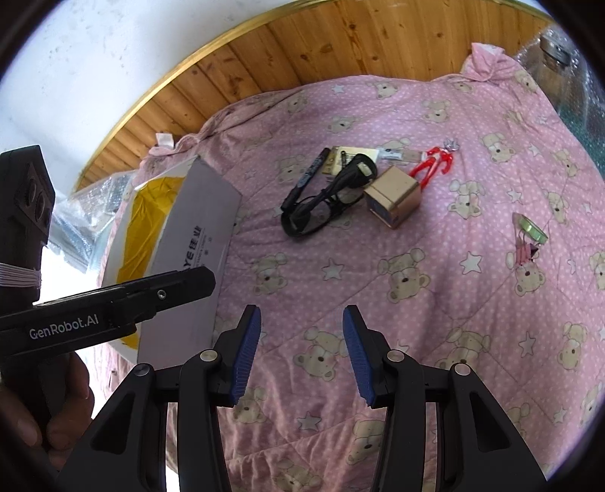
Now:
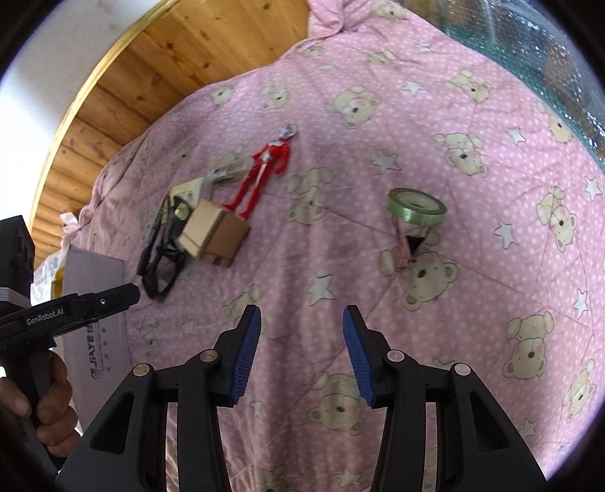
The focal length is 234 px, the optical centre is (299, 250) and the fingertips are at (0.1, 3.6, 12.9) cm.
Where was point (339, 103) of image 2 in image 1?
[487, 141]
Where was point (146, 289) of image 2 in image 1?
[286, 225]
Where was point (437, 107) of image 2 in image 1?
[547, 170]
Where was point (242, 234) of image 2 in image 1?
[414, 207]
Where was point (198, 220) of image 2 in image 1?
[393, 181]
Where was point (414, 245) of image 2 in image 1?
[531, 251]
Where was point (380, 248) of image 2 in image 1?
[507, 249]
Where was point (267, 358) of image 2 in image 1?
[425, 307]
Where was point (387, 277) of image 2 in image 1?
[509, 269]
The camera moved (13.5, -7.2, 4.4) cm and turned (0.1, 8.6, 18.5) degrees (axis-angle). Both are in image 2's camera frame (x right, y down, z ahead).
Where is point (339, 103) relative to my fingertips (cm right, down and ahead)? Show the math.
In image 1: (487, 141)
Lens distortion: too large to triangulate
Depth ≈ 23.1 cm
Right of the camera ≈ 4.7 cm
Down from the camera ≈ -17.1 cm
Offset = (right, down, depth) - fingertips = (4.7, -17.1, 23.1) - (0.1, 3.6, 12.9) = (4.6, -20.7, 10.2) cm
Would the fingertips close on that exact spot? no
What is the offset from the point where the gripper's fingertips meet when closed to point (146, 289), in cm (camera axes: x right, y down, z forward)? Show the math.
In image 1: (286, 225)
Lens distortion: too large to triangulate
Depth ≈ 26.8 cm
Right of the camera ≈ -21.0 cm
Down from the camera ≈ 5.4 cm
Offset = (right, down, depth) - fingertips = (-21.0, 5.4, 26.8) - (0.1, 3.6, 12.9) = (-21.1, 1.8, 13.9) cm
Would the fingertips close on that exact spot? no
